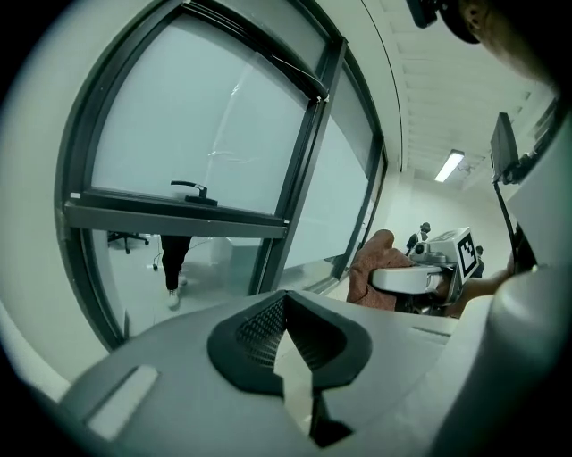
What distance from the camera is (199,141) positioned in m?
0.389

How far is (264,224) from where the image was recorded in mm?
652

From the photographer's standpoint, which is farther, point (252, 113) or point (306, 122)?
point (306, 122)

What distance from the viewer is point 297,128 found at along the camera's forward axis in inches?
26.21

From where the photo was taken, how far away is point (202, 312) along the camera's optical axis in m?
0.064

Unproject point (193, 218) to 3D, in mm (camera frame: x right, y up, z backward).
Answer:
(-320, 29, -412)

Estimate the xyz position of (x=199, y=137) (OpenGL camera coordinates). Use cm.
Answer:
(-31.0, 32.2, -38.2)

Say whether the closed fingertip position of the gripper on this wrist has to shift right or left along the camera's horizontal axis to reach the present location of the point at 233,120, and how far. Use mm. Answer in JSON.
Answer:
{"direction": "left", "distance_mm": 219}

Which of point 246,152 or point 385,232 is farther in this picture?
point 246,152

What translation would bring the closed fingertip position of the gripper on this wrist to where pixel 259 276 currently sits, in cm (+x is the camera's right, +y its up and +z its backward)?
(-19.0, -28.7, -77.0)

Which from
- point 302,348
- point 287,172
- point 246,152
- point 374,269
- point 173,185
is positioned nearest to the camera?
point 302,348

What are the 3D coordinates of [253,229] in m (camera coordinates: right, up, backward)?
(-0.151, -0.015, -0.608)

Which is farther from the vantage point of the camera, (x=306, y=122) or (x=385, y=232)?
(x=306, y=122)

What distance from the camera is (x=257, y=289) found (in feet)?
2.943

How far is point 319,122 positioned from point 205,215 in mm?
767

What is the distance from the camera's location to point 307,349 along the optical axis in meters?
0.078

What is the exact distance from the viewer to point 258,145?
555 mm

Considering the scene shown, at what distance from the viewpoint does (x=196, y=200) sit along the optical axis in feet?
1.395

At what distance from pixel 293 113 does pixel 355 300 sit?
0.852 m

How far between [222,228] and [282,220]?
1.078 ft

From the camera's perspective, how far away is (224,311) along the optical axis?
70mm

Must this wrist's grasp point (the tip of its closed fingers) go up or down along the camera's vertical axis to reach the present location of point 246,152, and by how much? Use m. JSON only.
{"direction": "up", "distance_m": 0.376}

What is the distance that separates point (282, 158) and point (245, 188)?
0.882ft

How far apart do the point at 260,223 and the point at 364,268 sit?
534mm

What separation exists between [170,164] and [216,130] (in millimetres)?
210

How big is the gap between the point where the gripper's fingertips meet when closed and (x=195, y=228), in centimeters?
45.6

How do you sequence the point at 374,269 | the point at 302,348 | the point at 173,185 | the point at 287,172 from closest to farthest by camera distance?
the point at 302,348 < the point at 374,269 < the point at 173,185 < the point at 287,172
